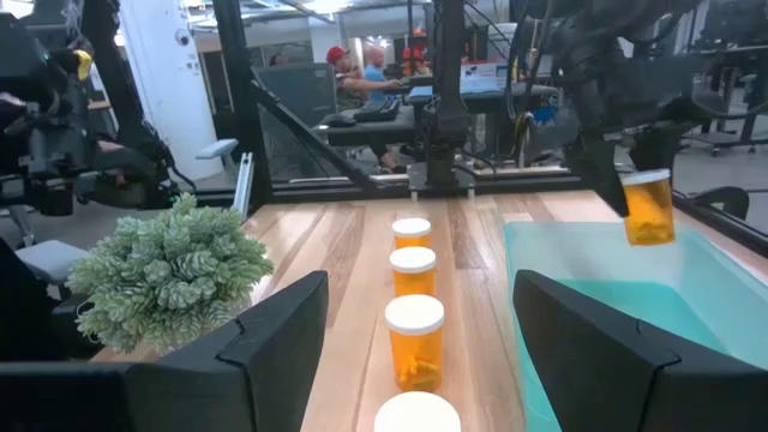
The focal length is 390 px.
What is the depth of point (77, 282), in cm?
30.1
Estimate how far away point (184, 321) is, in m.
0.30
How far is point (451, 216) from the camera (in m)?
0.65
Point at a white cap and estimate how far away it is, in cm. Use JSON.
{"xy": [417, 412], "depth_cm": 21.3}
